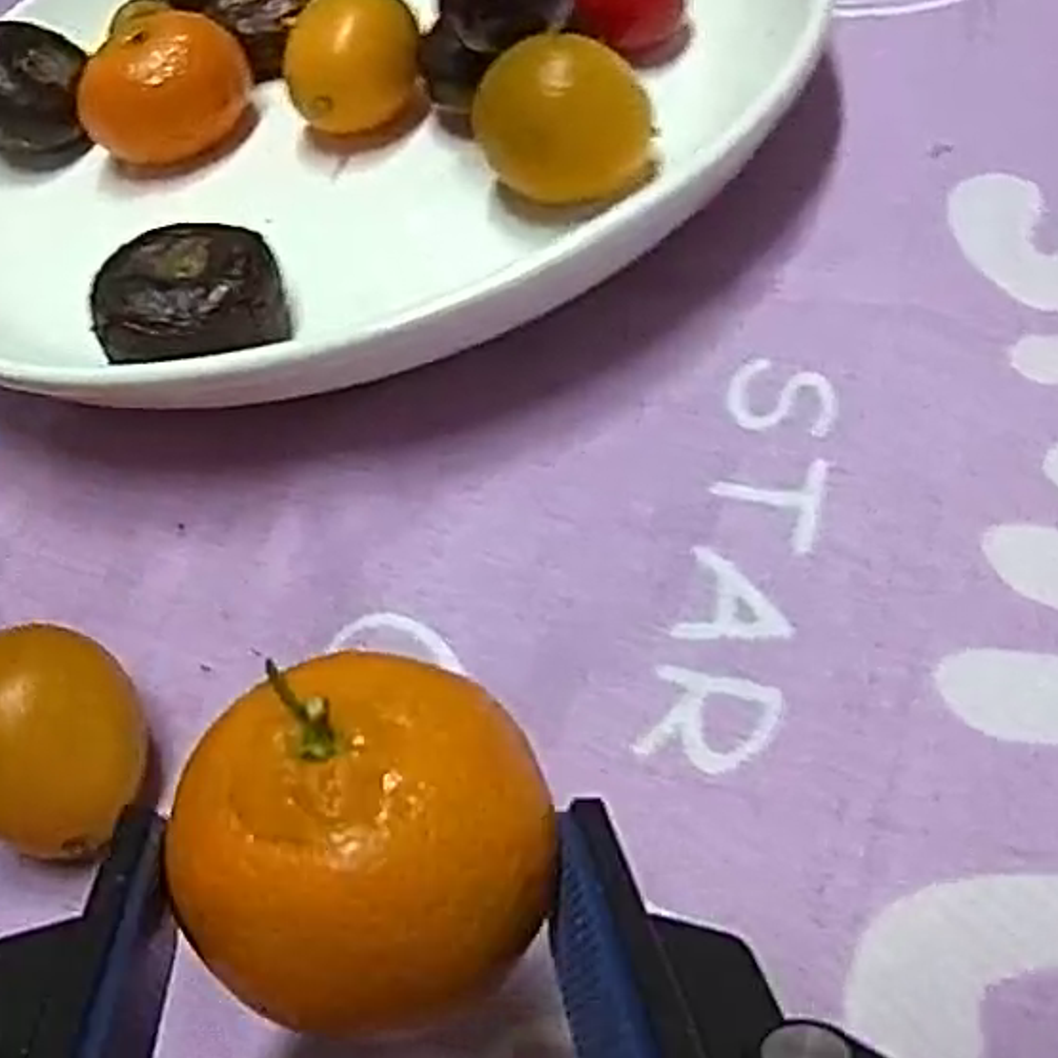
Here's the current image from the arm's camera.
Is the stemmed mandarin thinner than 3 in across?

Yep

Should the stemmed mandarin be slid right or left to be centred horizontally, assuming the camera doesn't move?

Right

